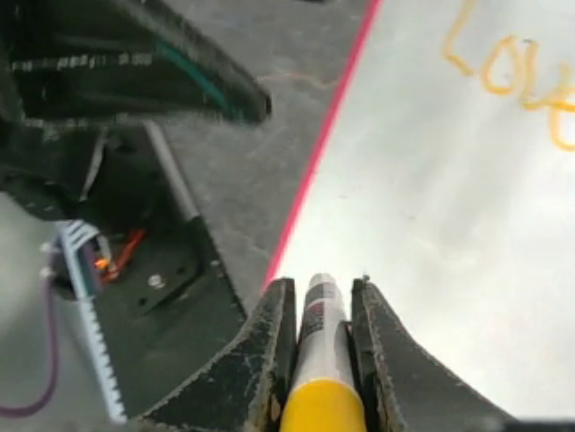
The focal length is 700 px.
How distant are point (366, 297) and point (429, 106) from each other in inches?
7.83

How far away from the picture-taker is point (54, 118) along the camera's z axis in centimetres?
23.9

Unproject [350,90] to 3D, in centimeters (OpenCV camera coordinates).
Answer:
(3.4, -6.6, 36.7)

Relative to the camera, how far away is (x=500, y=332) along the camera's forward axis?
0.271 metres

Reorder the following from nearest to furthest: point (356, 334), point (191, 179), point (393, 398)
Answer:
point (393, 398) < point (356, 334) < point (191, 179)

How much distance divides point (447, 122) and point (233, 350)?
0.219 meters

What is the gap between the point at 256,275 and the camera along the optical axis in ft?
1.654

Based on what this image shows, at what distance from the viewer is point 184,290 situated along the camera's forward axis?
1.734 ft

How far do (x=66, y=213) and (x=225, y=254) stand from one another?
116mm

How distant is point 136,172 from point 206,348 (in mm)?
155

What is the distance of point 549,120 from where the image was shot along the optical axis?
0.243m

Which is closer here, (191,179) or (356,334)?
(356,334)

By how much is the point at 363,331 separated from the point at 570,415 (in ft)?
0.579

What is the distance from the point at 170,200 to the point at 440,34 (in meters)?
0.314

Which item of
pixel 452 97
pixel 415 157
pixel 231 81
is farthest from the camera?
pixel 415 157

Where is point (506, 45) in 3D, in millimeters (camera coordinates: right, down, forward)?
(87, -68, 272)

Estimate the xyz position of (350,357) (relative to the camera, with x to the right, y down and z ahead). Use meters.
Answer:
(0.011, 0.024, 0.119)

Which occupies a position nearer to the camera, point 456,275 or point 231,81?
point 231,81

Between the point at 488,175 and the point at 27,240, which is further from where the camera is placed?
the point at 27,240

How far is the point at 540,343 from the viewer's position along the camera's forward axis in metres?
0.259

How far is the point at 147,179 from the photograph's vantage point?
1.855 feet

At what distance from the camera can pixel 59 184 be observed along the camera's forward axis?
479 mm

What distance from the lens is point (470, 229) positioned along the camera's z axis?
275 mm
